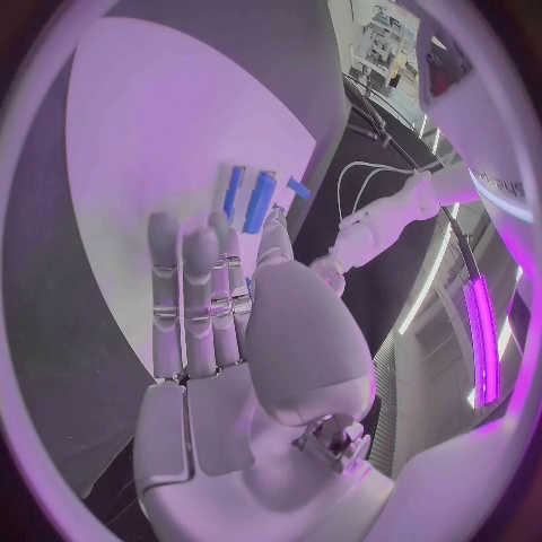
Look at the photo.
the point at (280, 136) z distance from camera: 17 centimetres
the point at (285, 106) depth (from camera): 14 centimetres
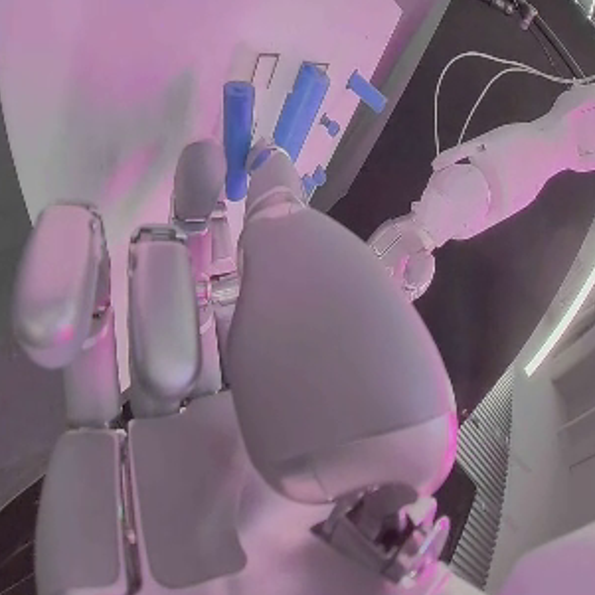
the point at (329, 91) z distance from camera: 23 centimetres
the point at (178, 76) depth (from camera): 9 centimetres
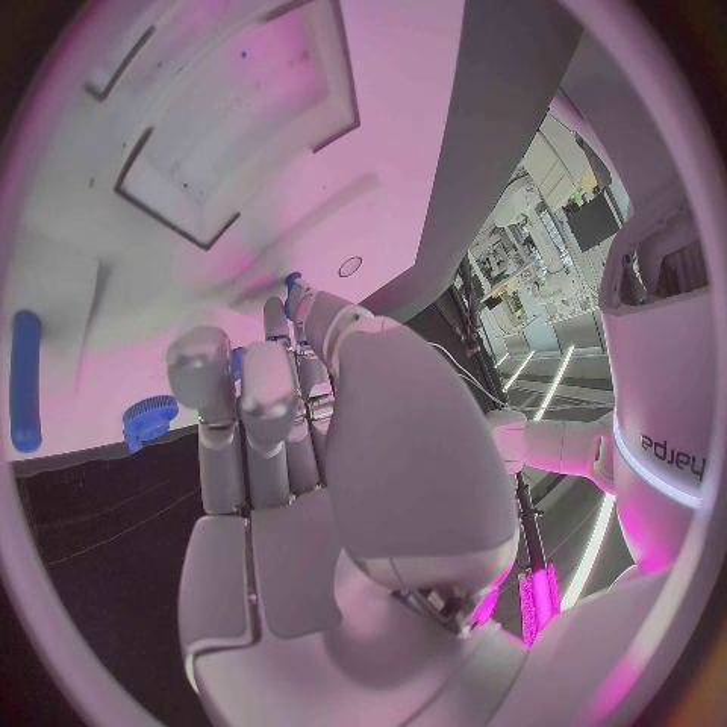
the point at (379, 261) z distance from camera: 20 centimetres
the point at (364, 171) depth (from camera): 9 centimetres
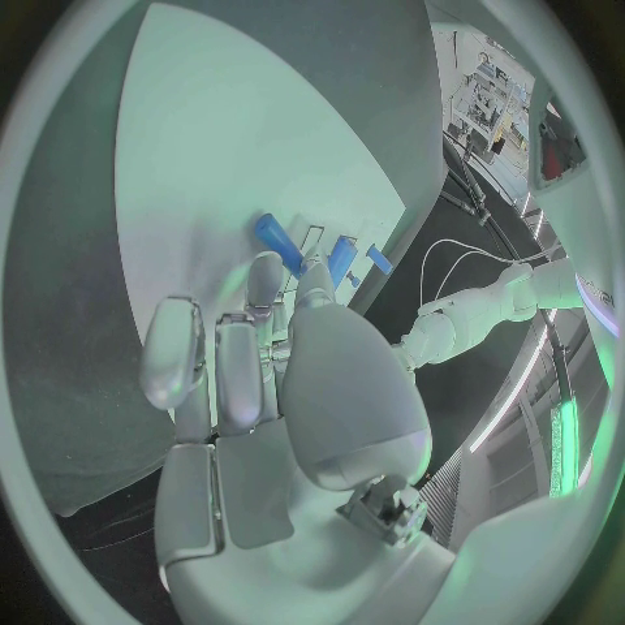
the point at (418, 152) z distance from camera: 20 centimetres
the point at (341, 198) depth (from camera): 15 centimetres
